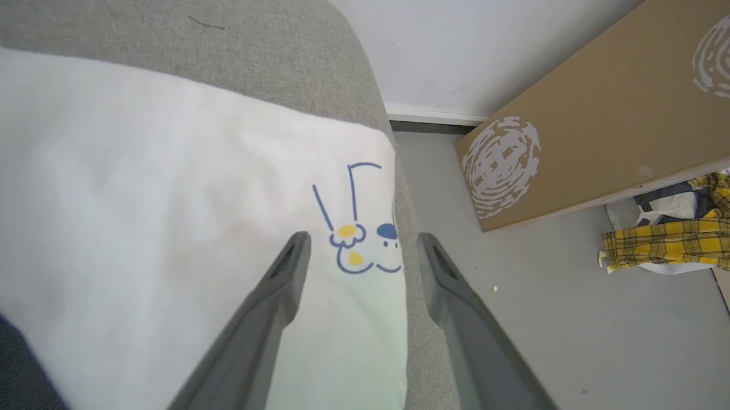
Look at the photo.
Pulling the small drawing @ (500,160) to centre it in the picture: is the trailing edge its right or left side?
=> right
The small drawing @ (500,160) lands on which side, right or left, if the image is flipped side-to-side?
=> left
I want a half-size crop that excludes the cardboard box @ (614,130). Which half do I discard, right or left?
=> right
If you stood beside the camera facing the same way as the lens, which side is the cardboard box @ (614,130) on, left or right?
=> right
